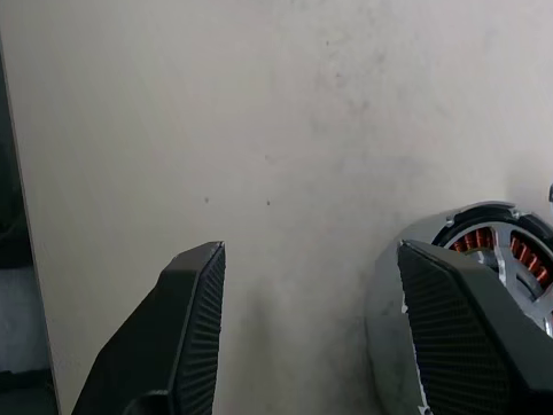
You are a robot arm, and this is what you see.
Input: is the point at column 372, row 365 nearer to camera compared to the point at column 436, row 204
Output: Yes.
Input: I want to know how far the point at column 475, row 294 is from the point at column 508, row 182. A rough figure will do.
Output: Approx. 174 millimeters.
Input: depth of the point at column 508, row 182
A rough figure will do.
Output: Approx. 224 millimeters.
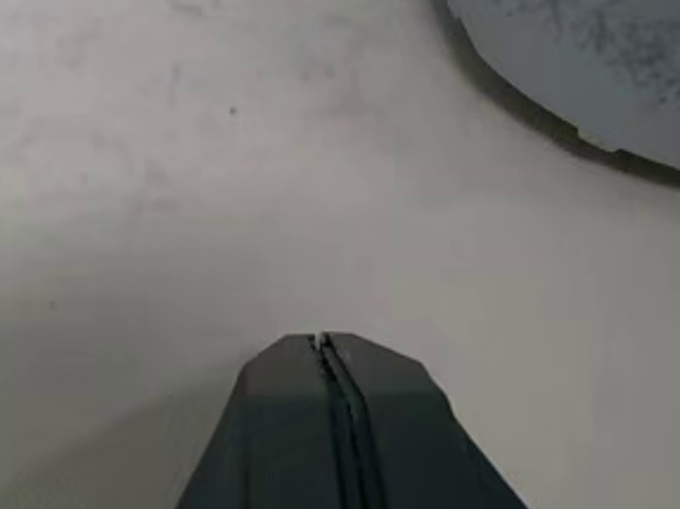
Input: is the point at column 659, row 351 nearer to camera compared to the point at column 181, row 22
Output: Yes.
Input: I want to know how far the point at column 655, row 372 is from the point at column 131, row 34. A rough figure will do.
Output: Approx. 91 millimeters.
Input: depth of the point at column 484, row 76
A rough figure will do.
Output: Approx. 154 millimeters.
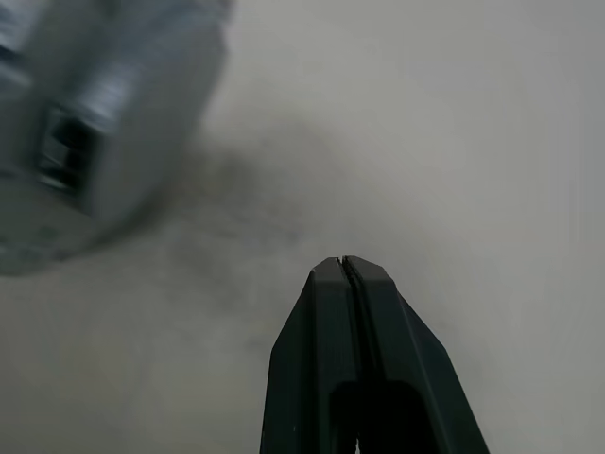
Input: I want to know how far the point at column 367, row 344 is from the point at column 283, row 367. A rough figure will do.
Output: Approx. 15 millimeters.
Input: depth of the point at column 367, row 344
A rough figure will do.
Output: Approx. 64 millimeters.
